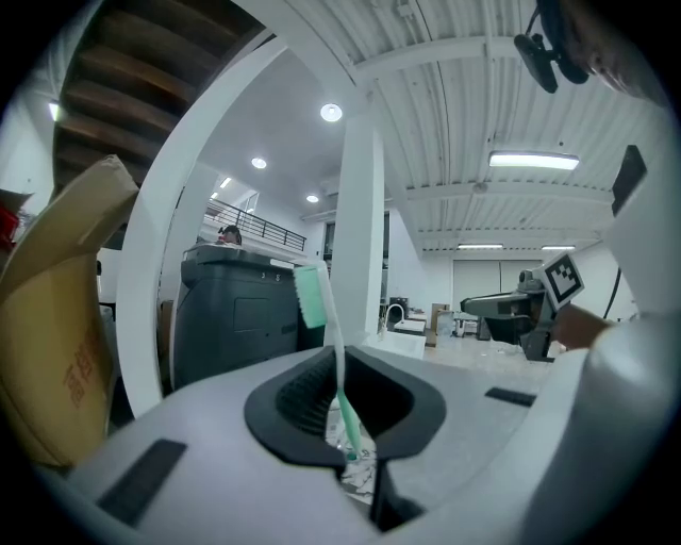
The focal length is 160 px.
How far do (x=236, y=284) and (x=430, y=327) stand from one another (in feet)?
20.22

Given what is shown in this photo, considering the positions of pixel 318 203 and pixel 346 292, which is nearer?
pixel 346 292

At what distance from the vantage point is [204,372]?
427 millimetres

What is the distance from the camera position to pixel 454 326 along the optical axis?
455.8cm

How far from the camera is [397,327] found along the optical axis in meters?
2.21

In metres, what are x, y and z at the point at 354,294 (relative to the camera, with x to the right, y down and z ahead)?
(0.080, 0.123, 0.827)

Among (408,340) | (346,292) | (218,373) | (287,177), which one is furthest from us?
(287,177)

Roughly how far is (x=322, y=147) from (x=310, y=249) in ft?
16.30

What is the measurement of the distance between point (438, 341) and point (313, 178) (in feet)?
22.05

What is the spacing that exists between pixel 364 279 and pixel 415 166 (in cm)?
204.5

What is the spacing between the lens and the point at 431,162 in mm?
1722

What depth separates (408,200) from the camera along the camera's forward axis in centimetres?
243.3

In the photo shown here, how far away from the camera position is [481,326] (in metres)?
3.83

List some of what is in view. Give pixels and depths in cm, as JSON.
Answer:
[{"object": "toothbrush", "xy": [322, 318], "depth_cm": 9.8}]

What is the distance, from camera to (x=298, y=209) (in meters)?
7.57

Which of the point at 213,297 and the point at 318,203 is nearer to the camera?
the point at 213,297

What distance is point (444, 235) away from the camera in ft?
12.30

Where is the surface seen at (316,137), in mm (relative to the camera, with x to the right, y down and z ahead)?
(-623, -3619, 3590)
